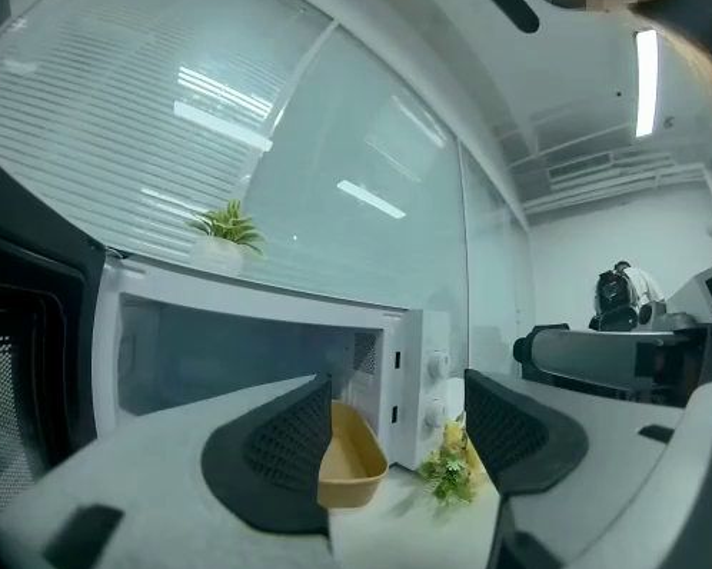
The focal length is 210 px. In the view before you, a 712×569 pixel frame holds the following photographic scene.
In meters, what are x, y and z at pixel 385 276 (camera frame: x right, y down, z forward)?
(0.096, -0.025, 0.704)

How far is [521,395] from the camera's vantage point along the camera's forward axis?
55mm

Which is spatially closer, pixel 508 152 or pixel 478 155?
pixel 478 155

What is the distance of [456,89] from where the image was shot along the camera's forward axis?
1437 millimetres

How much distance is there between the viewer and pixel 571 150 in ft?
5.521

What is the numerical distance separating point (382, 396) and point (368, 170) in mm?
698

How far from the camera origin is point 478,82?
4.895 ft

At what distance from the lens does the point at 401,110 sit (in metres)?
0.866

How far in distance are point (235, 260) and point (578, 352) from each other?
29.6 centimetres

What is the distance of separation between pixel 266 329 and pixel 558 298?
323.2 centimetres

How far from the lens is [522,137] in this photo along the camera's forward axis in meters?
1.849

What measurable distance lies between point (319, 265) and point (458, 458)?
50.3cm

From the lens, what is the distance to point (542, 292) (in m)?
2.248

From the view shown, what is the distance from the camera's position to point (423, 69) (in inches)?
41.74

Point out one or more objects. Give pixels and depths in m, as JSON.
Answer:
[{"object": "container", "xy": [349, 466], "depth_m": 0.217}]

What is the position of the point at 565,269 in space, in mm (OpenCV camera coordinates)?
(2757, -156, 2064)

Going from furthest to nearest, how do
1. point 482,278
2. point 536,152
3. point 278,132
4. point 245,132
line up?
point 536,152 → point 482,278 → point 278,132 → point 245,132

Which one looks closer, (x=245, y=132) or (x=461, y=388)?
(x=245, y=132)
